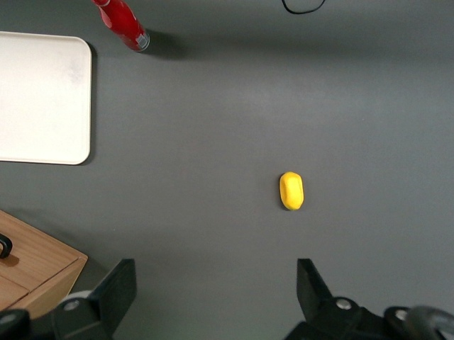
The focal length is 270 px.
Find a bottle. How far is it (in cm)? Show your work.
Location: (118, 18)
Edge pixels: (111, 30), (133, 14)
Apparent size = √((133 - 111)² + (30 - 14)²) = 27 px
Physical size ≈ 4.8 cm
Distance from the camera = focal length × physical size / apparent size = 270 × 4.8 / 27 = 48.0 cm
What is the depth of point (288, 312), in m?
0.621
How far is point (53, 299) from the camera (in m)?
0.479
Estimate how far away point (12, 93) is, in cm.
57.0
